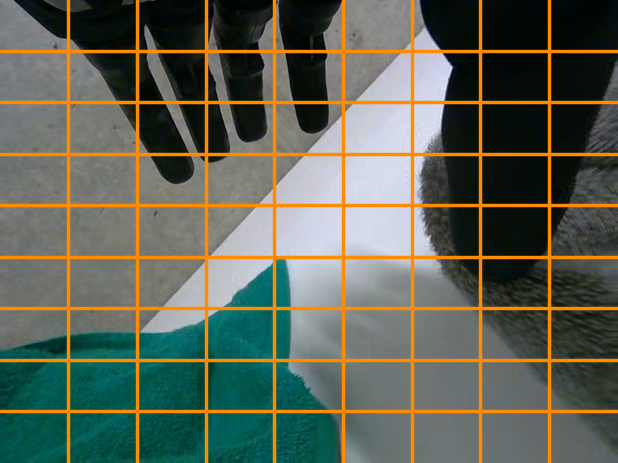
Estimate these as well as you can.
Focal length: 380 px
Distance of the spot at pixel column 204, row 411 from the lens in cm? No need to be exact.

Roughly 23 centimeters.

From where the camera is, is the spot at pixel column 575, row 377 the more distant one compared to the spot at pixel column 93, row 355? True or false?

False

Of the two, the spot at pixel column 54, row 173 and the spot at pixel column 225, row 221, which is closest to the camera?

Pretty sure it's the spot at pixel column 54, row 173.

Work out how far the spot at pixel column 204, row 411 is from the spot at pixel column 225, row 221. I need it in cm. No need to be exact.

They're about 37 centimeters apart.

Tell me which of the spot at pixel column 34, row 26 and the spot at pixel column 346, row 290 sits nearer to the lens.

The spot at pixel column 346, row 290 is closer.

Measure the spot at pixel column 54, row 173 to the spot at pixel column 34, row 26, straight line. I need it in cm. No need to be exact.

roughly 17 centimeters

